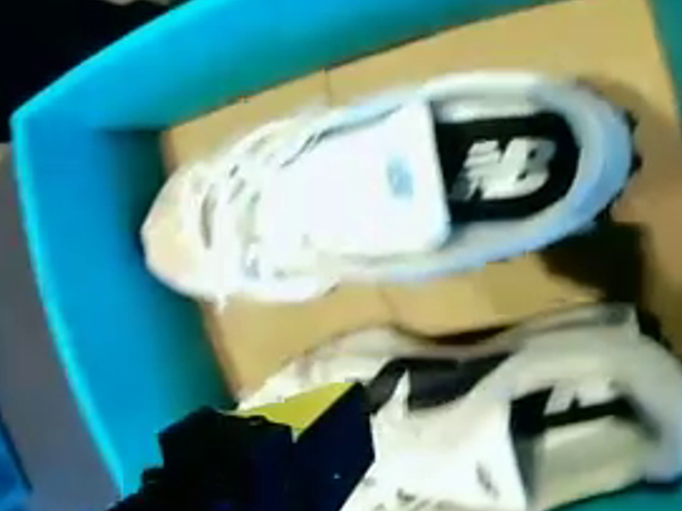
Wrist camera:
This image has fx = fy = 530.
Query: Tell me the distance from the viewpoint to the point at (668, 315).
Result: Roughly 28.5 centimeters from the viewpoint.
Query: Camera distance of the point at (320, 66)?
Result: About 32.5 centimeters.
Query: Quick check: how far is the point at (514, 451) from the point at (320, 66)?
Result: Around 25.0 centimeters, point to point.
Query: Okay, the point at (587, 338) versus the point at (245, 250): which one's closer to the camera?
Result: The point at (587, 338) is closest.
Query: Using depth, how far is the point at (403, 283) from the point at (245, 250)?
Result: It's about 11.5 centimeters.
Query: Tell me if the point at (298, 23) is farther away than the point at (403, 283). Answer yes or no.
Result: No
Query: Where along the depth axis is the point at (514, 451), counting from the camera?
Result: 24.0 centimeters or so.
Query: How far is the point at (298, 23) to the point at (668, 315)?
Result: approx 27.8 centimeters
